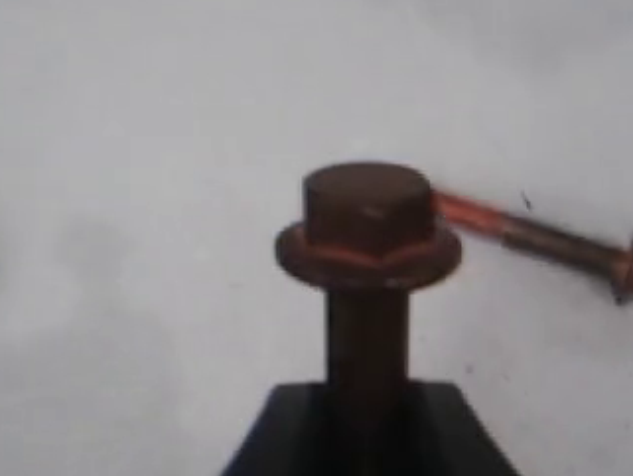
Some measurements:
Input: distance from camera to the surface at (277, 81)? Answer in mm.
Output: 287 millimetres
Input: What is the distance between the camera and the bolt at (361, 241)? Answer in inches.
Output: 3.7 inches
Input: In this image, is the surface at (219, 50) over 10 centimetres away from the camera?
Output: yes
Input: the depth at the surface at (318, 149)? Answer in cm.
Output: 28.0 centimetres
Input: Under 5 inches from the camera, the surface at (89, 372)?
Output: no
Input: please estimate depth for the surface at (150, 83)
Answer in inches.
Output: 11.2 inches
